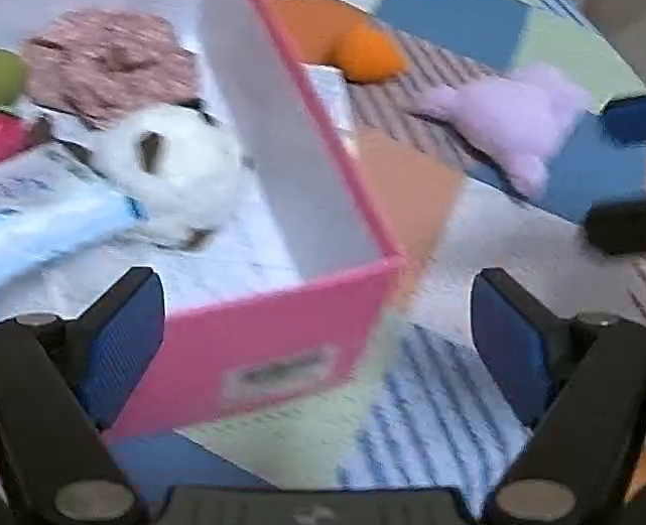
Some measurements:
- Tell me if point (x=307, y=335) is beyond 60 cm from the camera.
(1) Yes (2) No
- 2
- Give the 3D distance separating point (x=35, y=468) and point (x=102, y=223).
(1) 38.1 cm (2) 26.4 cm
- 2
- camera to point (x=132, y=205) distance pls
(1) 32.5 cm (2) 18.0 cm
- 1
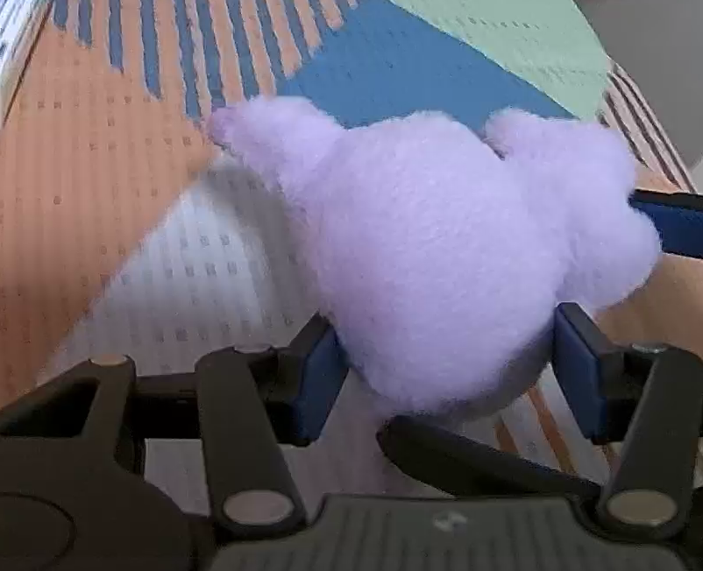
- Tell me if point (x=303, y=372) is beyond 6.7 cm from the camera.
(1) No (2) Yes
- 2
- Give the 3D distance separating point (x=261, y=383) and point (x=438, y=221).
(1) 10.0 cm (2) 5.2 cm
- 2
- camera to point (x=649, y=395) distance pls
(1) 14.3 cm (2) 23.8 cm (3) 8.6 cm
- 3
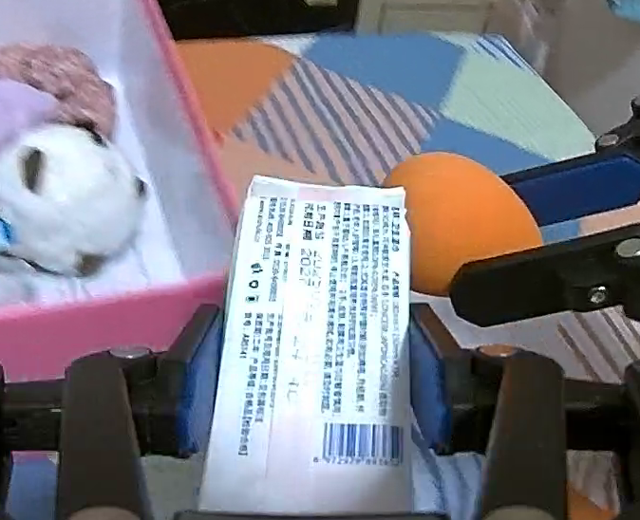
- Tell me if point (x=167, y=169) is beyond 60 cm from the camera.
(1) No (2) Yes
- 1
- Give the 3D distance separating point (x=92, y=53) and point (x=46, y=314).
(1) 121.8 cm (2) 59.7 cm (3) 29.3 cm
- 3
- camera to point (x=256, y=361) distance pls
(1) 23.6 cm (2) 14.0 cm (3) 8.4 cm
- 2
